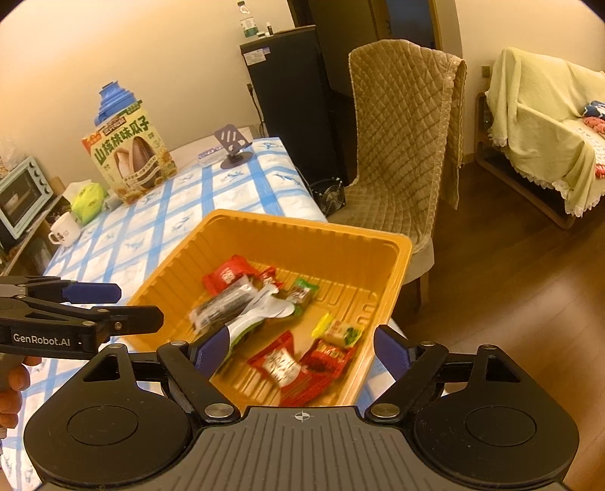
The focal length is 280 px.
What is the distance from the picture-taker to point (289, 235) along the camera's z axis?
1.067 feet

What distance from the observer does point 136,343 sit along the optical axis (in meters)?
0.247

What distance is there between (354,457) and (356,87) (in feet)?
3.204

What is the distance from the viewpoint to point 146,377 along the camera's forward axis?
0.262 feet

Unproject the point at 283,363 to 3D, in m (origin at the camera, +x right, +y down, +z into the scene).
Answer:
(-0.015, 0.089, 0.237)

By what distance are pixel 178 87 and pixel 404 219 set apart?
3.833 ft

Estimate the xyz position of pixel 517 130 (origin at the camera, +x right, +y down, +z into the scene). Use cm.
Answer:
(126.5, -76.7, 115.8)

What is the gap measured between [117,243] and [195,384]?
63.0cm

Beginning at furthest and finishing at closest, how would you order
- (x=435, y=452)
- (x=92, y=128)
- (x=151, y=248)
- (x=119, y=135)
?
(x=92, y=128) → (x=119, y=135) → (x=151, y=248) → (x=435, y=452)

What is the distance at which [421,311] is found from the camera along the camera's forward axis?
1.084m

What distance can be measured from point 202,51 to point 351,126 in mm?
1638

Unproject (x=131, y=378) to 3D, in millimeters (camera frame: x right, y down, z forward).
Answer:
(-47, 32, 63)

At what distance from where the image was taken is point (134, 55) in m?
0.892

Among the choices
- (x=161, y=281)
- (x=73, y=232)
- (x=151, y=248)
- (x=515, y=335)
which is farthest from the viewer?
(x=515, y=335)

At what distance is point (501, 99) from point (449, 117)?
1.185 m

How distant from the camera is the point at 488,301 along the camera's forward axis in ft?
3.325

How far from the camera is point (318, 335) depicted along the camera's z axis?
10.61 inches

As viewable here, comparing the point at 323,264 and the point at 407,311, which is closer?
the point at 323,264

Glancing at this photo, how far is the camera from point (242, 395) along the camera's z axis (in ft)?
0.808

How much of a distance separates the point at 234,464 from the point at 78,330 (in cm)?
13.4

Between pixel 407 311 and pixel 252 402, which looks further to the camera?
pixel 407 311

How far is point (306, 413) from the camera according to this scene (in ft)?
0.186
